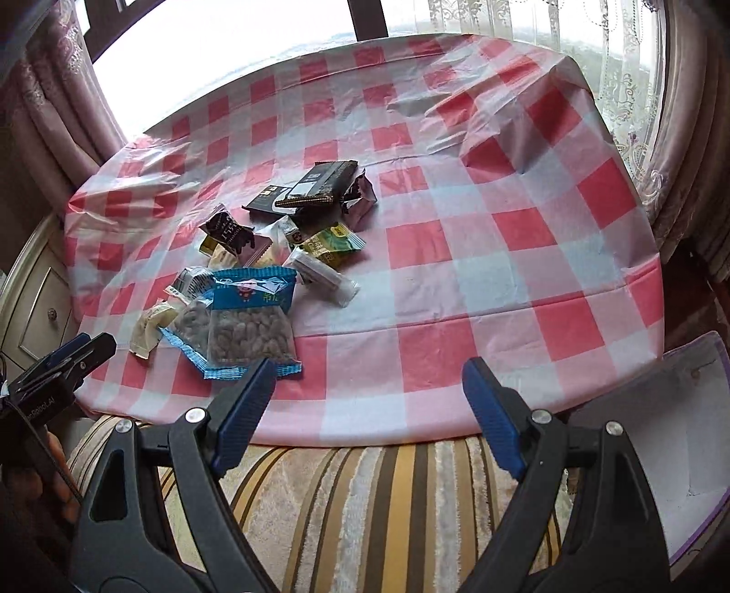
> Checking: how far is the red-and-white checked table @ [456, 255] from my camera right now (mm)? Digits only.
246
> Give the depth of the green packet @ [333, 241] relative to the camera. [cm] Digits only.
27
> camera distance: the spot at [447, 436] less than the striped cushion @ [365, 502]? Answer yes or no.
no
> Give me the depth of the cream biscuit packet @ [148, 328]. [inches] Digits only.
10
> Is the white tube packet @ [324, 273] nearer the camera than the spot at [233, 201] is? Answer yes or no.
yes
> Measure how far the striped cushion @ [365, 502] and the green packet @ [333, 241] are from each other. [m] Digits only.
0.22
